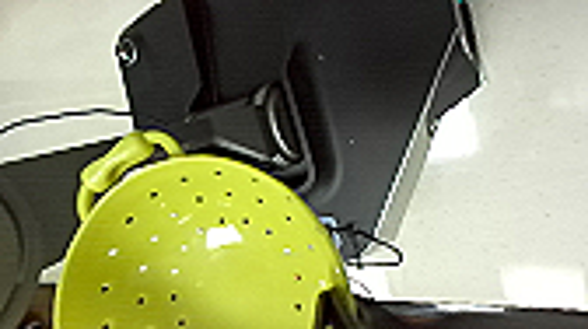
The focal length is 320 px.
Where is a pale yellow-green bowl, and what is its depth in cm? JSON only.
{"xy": [197, 257], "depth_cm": 15.8}
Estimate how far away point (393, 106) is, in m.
0.420
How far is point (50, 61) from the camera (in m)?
1.315
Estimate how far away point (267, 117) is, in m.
0.422
